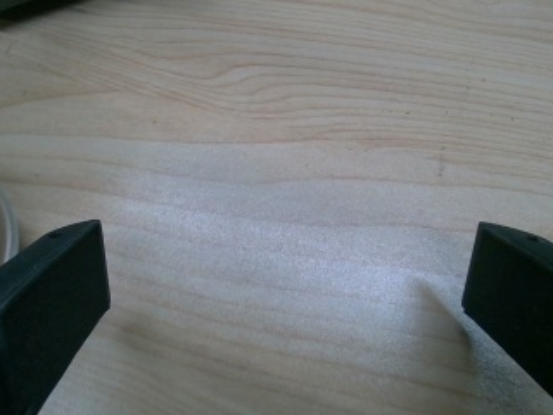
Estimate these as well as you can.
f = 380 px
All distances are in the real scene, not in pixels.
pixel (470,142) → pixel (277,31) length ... 10.7 cm
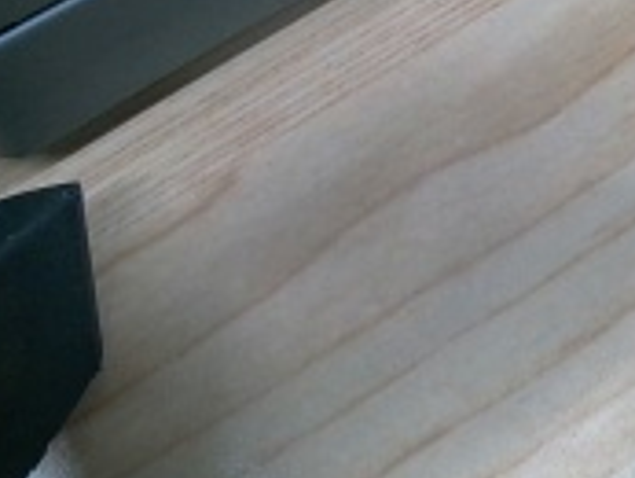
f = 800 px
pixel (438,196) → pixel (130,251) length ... 3.9 cm
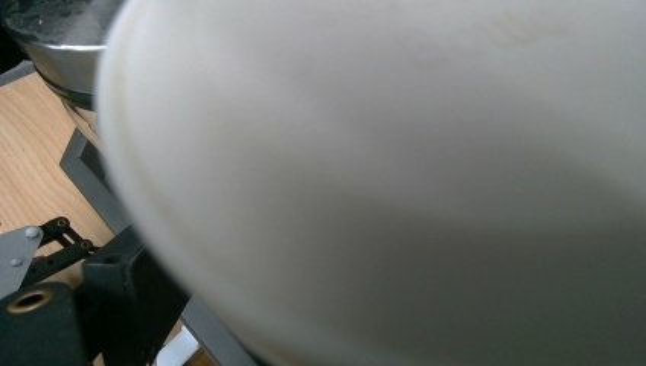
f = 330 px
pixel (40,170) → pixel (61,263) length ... 15.6 cm
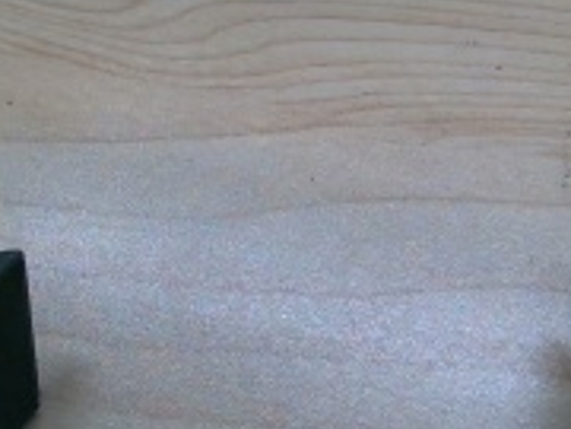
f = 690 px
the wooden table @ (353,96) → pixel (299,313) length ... 5.5 cm
